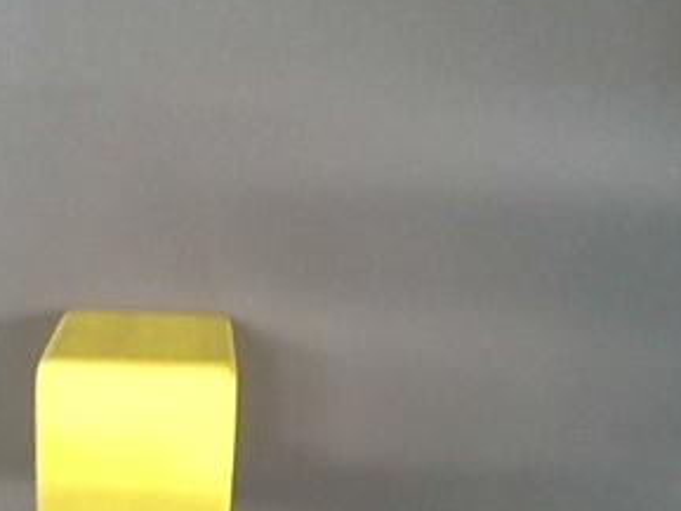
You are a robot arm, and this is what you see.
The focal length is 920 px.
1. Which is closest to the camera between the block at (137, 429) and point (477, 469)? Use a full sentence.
Depth-wise, of the block at (137, 429) and point (477, 469), the nearer is the block at (137, 429).
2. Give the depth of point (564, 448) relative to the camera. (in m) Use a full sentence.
From the look of it, point (564, 448) is 0.294 m from the camera.
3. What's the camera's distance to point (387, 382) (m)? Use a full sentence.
Measured from the camera, point (387, 382) is 0.281 m away.
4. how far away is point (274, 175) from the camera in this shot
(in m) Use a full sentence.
The camera depth at point (274, 175) is 0.262 m.
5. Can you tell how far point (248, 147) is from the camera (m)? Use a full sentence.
From the look of it, point (248, 147) is 0.259 m from the camera.
